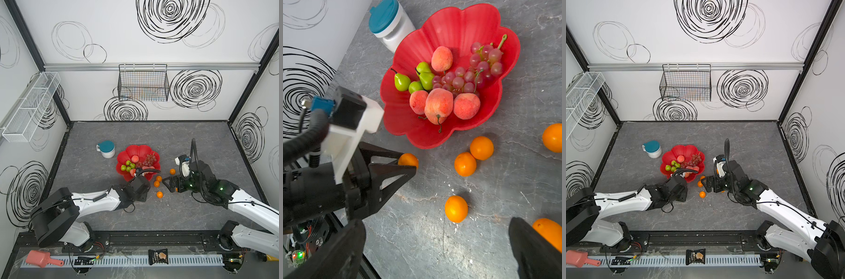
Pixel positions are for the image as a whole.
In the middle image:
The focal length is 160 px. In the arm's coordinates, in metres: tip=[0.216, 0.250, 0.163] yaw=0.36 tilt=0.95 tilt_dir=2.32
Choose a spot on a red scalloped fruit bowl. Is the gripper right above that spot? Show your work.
Red scalloped fruit bowl: at (460, 22)
Going straight down, the gripper lands at: (487, 212)
Offset right in the picture: about -0.001 m
Offset up in the picture: about 0.302 m
Picture right, in the arm's axes = (cos(yaw), sin(yaw)) = (cos(0.36), sin(0.36)) = (0.936, 0.352)
Picture up, in the arm's axes = (-sin(yaw), cos(yaw)) = (-0.352, 0.936)
Move = offset right * picture right + offset up * picture up = -0.001 * (0.936, 0.352) + 0.302 * (-0.352, 0.936) = (-0.107, 0.282) m
Target = tip + move = (0.216, 0.250) + (-0.107, 0.282) = (0.109, 0.532) m
Length of the move = sqrt((-0.107)^2 + 0.282^2) = 0.302 m
Lined up (within 0.02 m)? 0.302 >= 0.02, so no
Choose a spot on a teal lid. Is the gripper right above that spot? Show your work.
Teal lid: at (383, 15)
Going straight down, the gripper lands at: (487, 212)
Offset right in the picture: about -0.153 m
Offset up in the picture: about 0.368 m
Picture right, in the arm's axes = (cos(yaw), sin(yaw)) = (cos(0.36), sin(0.36)) = (0.936, 0.352)
Picture up, in the arm's axes = (-sin(yaw), cos(yaw)) = (-0.352, 0.936)
Move = offset right * picture right + offset up * picture up = -0.153 * (0.936, 0.352) + 0.368 * (-0.352, 0.936) = (-0.273, 0.291) m
Target = tip + move = (0.216, 0.250) + (-0.273, 0.291) = (-0.057, 0.541) m
Length of the move = sqrt((-0.273)^2 + 0.291^2) = 0.399 m
Lined up (within 0.02 m)? 0.399 >= 0.02, so no
